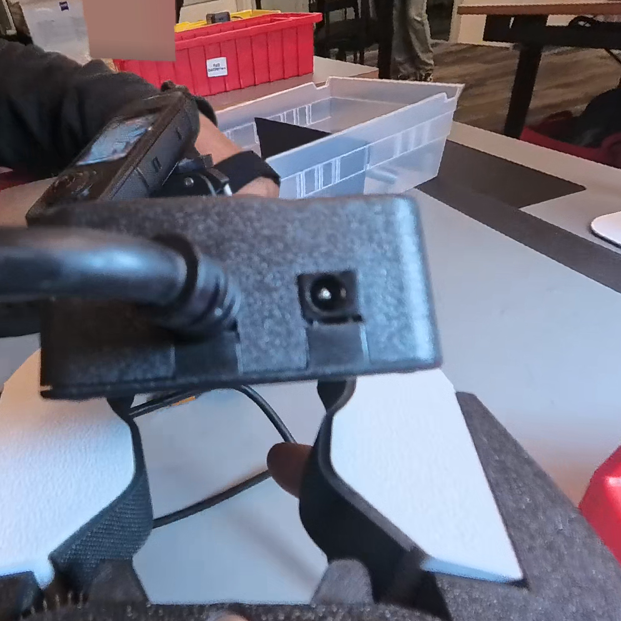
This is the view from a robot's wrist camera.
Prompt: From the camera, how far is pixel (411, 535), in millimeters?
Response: Approx. 67 millimeters

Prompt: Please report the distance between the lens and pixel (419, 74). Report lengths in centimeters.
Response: Approx. 377.8 centimeters

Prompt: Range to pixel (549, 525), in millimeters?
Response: Approx. 72 millimeters

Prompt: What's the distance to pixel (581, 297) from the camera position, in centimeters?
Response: Approx. 38.8 centimeters

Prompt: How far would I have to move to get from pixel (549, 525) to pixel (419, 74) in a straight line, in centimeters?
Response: Approx. 420.4 centimeters

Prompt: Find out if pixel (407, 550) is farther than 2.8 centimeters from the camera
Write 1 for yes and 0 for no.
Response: 1

